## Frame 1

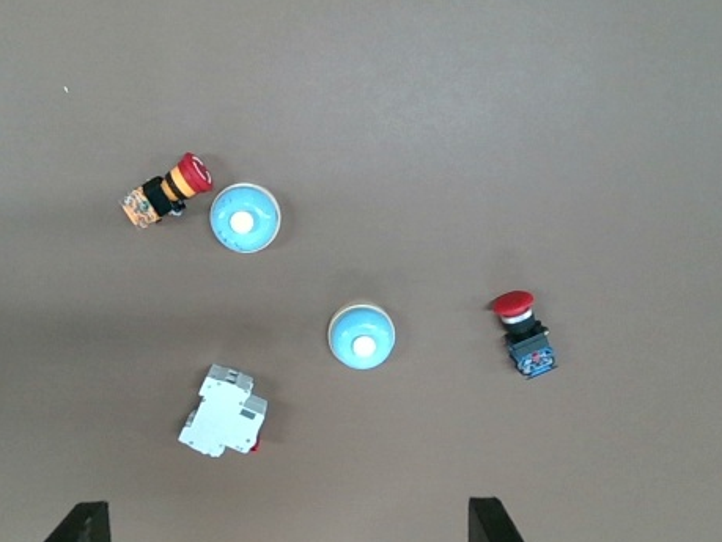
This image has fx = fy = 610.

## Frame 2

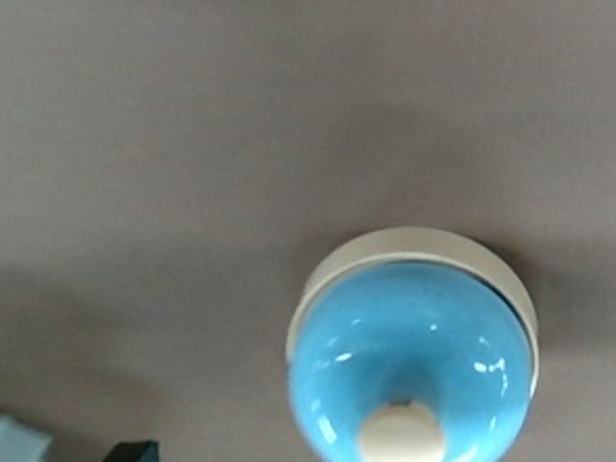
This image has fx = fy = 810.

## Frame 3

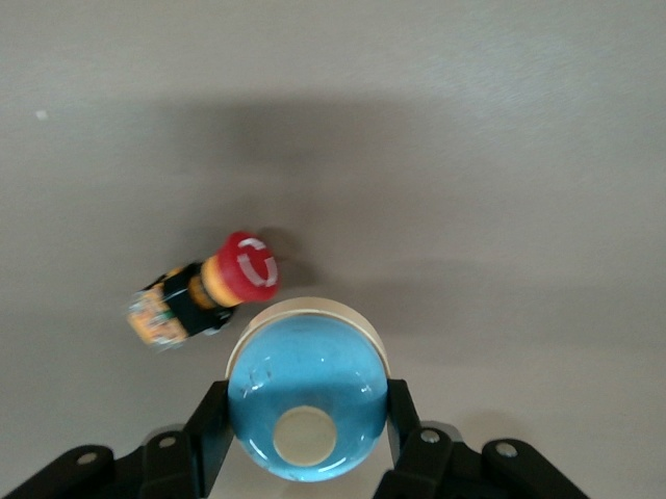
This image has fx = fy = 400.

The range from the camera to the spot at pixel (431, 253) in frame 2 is 190 millimeters.
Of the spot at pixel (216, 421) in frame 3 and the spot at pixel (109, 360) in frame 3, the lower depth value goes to the spot at pixel (216, 421) in frame 3.
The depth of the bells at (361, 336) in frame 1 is 554 millimeters.
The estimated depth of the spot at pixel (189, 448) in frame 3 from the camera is 110 millimeters.
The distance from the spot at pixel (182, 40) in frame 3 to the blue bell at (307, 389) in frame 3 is 171 millimeters.
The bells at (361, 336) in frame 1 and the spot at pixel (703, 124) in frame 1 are 366 millimeters apart.
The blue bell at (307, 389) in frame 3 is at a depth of 127 millimeters.
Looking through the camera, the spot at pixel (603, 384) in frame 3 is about 224 millimeters away.
